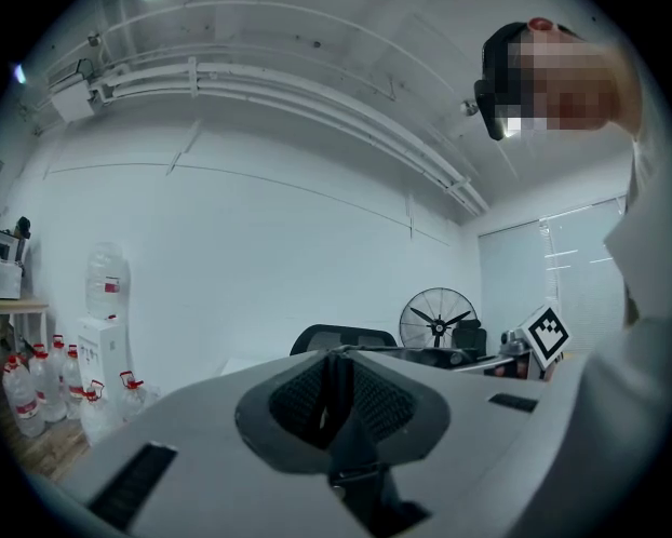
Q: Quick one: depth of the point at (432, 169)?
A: 154 cm
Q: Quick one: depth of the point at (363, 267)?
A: 150 cm
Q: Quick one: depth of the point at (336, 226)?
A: 146 cm
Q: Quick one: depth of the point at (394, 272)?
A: 164 cm
